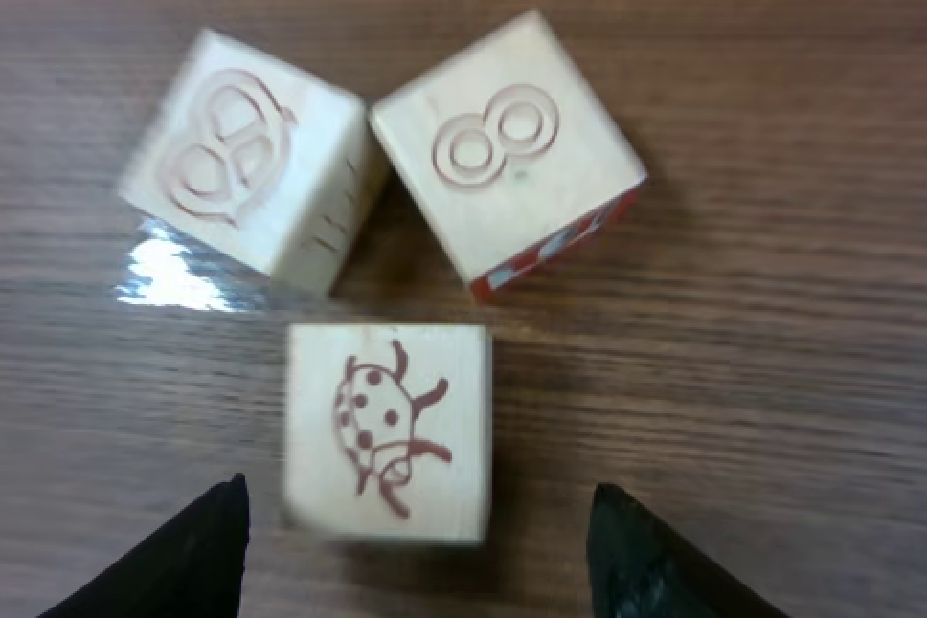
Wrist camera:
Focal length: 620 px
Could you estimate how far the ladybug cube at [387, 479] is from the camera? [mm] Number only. 87
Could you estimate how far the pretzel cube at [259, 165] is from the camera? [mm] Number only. 94
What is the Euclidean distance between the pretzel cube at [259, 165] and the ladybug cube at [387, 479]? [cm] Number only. 5.0
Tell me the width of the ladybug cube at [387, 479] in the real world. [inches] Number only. 1.1
